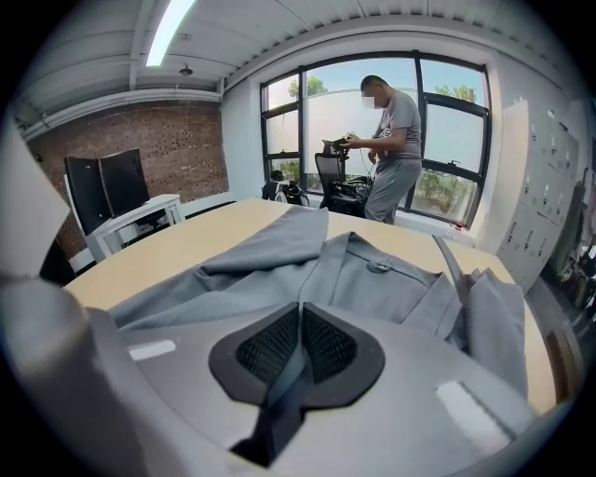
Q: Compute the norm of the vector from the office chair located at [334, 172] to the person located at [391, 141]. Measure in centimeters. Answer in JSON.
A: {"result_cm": 68.8}
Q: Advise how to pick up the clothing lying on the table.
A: Pinch a fold or edge of the fabric gently and lift it slowly so it doesn't snag or drag.
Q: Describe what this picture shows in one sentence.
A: A fisheye view from a gripper shows a grey garment spread on a light wood-toned table, with a person standing near large windows, a brick wall on the left and pale lockers on the right.
